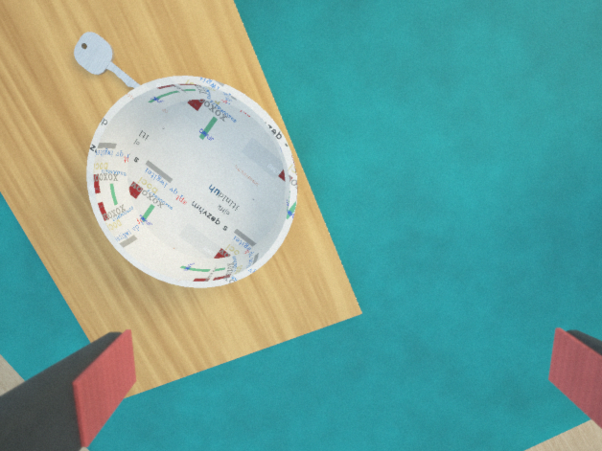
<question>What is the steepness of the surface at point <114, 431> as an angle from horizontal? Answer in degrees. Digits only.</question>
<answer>0</answer>
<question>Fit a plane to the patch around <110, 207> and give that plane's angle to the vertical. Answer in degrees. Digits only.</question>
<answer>6</answer>
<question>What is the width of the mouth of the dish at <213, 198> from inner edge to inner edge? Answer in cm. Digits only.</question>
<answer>13</answer>
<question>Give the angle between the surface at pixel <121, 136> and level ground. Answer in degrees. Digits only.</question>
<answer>77</answer>
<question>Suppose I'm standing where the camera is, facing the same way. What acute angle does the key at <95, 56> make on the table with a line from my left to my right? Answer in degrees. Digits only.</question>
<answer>39</answer>
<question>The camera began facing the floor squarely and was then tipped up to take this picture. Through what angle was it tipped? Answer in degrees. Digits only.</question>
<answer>13</answer>
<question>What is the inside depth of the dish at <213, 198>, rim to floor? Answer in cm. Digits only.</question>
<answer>3</answer>
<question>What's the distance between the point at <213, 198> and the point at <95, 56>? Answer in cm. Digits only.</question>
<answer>13</answer>
